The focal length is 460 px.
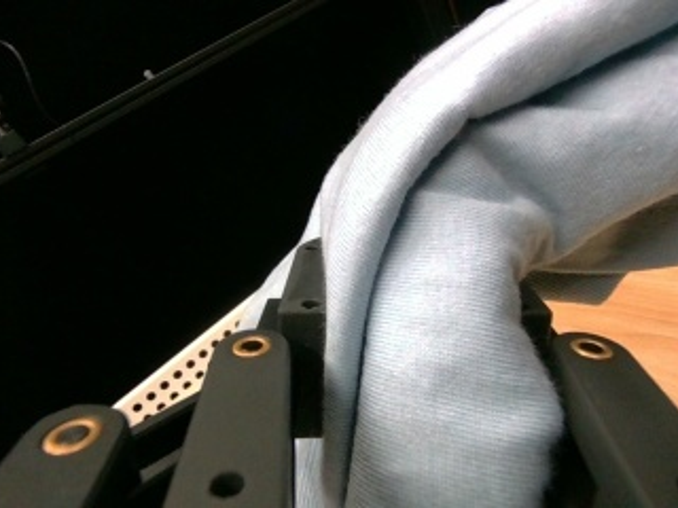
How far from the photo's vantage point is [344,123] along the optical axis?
3.947 ft

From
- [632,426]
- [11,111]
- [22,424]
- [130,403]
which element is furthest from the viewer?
[22,424]

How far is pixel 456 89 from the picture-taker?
7.2cm

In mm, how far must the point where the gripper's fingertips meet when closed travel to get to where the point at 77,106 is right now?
1008

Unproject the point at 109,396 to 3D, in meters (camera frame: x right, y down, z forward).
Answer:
(-0.520, 0.324, 1.048)

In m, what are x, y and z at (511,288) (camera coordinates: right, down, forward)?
(0.026, 0.005, 0.068)

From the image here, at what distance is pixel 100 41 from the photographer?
90.7cm

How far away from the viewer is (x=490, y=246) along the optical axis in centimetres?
6.9

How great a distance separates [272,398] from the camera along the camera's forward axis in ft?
0.203

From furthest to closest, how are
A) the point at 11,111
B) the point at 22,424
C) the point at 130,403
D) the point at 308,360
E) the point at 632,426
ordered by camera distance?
the point at 22,424
the point at 11,111
the point at 130,403
the point at 308,360
the point at 632,426

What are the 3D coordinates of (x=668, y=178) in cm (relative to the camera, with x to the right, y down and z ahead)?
(5.4, -1.2, 7.4)

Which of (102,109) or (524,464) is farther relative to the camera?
(102,109)

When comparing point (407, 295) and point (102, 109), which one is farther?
point (102, 109)

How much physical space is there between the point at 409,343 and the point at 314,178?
1.149m

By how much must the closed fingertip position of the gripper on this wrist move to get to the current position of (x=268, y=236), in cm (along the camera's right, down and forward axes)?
(-18.7, -5.2, 104.7)

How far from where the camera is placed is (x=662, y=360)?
306 mm

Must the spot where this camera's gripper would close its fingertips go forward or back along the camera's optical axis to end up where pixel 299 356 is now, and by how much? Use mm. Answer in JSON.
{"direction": "back", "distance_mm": 33}

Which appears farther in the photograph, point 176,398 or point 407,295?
point 176,398

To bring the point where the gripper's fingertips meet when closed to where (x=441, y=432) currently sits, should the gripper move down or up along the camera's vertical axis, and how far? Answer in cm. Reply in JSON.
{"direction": "down", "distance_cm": 1.8}

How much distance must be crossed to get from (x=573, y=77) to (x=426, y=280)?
43mm

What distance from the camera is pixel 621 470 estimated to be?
50 millimetres

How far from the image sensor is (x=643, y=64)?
72 mm

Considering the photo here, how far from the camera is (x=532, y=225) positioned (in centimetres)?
7.6

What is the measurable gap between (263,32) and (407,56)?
0.422m

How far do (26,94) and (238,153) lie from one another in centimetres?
41.7
